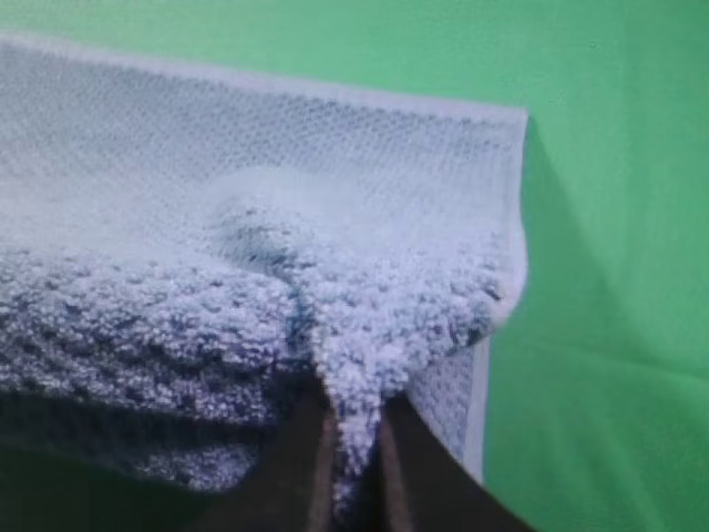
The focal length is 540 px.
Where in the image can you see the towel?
(244, 233)

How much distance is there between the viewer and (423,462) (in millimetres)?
82

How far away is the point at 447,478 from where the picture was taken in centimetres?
7.7

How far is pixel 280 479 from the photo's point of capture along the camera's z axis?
0.076m

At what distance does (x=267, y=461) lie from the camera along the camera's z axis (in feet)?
0.270

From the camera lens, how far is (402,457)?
0.085m

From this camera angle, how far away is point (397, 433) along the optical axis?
0.092m

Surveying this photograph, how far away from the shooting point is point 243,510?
0.069m
